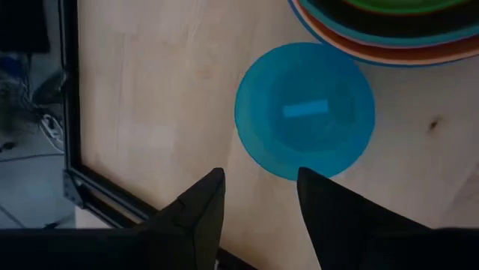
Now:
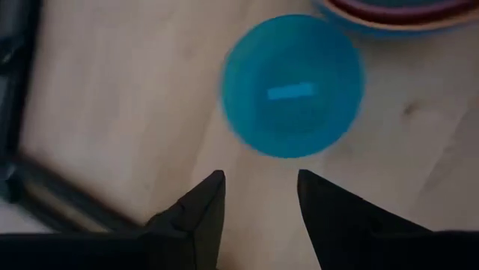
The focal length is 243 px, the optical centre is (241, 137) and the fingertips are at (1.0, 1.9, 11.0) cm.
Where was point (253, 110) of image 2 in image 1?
[270, 127]
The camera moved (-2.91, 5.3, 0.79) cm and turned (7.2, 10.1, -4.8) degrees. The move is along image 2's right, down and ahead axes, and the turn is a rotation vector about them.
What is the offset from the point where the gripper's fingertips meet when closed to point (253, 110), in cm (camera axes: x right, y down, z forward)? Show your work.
In image 1: (270, 127)
Lens distortion: small
With the camera's turn undone = (270, 127) rotated by (-7.2, -10.1, 4.8) degrees = (226, 158)
Parallax in y = 158 - 110 = 48 px
Pixels from centre = 158 - 137 = 21 px
Depth = (focal length × move down - pixels from centre × move ahead) / parallax = (243 × 5.3 - 21 × 0.79) / 48 = (1287.9 - 16.59) / 48 = 1271.31 / 48 = 26.5 cm
Right of the camera = (x - centre x) × depth / focal length = (253 - 241) × 26.5 / 243 = 1.3 cm
Down from the camera = (y - centre y) × depth / focal length = (110 - 137) × 26.5 / 243 = -2.9 cm
From the fingertips = (right, down, depth) - fingertips = (1.3, -2.9, 26.5) - (1.0, 1.9, 11.0) = (0.3, -4.8, 15.5) cm
Is that point where the fingertips would close? no
